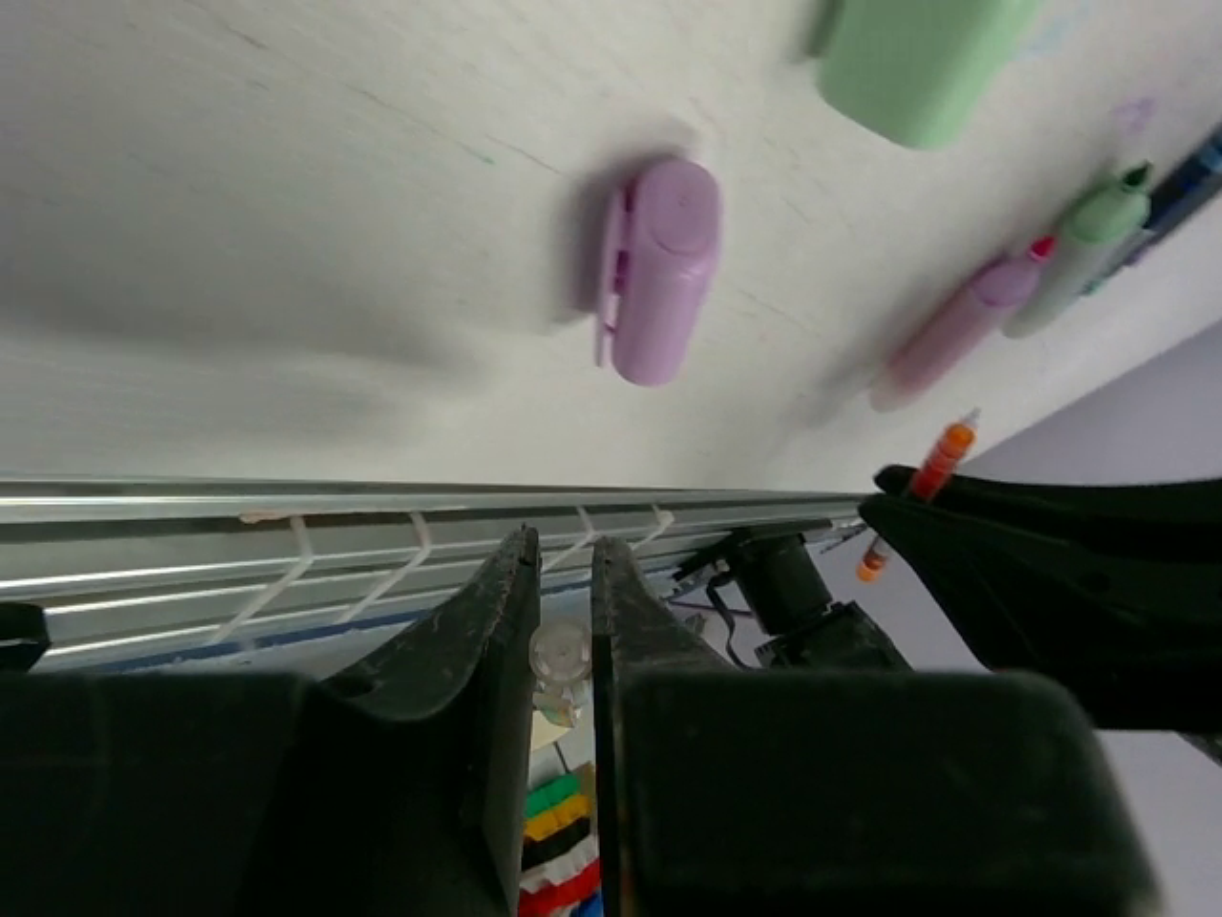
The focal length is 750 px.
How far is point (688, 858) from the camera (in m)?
0.029
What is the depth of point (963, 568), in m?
0.261
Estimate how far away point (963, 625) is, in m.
0.276
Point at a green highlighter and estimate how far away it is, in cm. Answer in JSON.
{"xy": [909, 65], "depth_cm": 10.2}
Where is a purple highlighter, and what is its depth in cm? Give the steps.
Position in the image: (663, 220)
Edges: (601, 266), (712, 277)
Apparent span = sqrt((712 - 601)**2 + (277 - 266)**2) = 112 px
Physical span ~ 1.9 cm
Distance from the camera = focal length * physical span / apparent span = 750 * 1.9 / 112 = 12.7 cm
